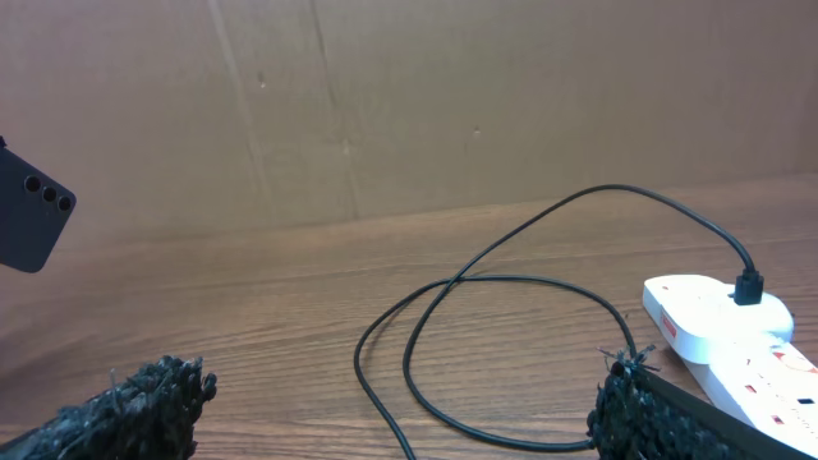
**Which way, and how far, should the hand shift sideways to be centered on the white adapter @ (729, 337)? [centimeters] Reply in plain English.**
The lateral shift required before the jaws line up with the white adapter @ (729, 337) is 20.5 centimeters right.

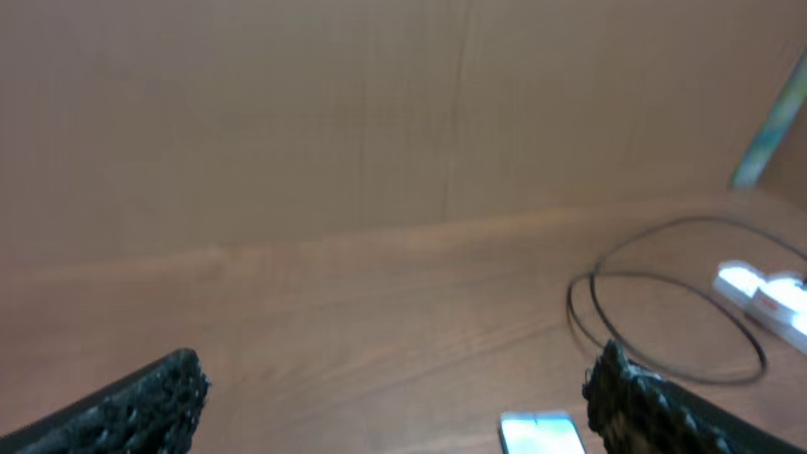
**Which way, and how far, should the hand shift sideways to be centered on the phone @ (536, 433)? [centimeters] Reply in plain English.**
The lateral shift required before the jaws line up with the phone @ (536, 433) is 12.9 centimeters right.

